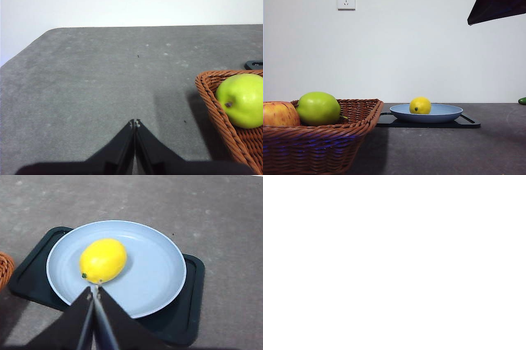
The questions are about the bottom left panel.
the lemon at (103,261) measured width = 72 mm
lens-to-lemon at (103,261) distance = 362 mm
